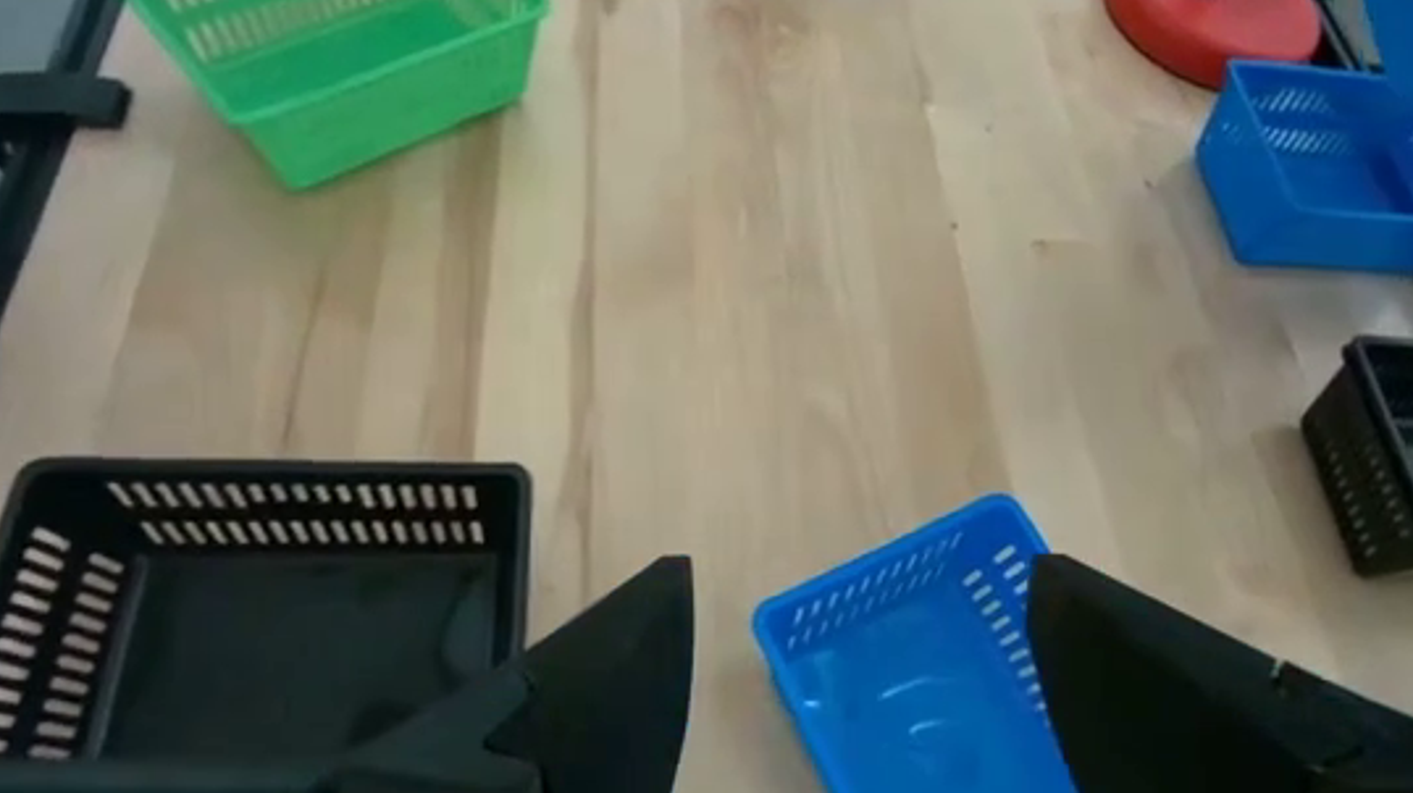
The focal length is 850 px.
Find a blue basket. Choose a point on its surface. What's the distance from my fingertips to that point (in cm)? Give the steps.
Where the fingertips would meet: pixel (863, 588), depth ≈ 10.9 cm
Blue basket: pixel (1356, 185), depth ≈ 52.5 cm
Forward = object depth - fingertip depth = 52.5 - 10.9 = 41.6 cm
Right of the fingertips ≈ 34.8 cm
Down from the fingertips ≈ -18.0 cm
Straight-line distance = √(forward² + right² + down²) = √(41.6² + 34.8² + (-18.0)²) = 57.1 cm
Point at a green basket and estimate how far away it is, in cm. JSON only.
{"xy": [387, 72], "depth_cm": 36.1}
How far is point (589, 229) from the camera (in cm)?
40.8
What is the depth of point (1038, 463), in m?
0.398
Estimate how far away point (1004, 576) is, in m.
0.329
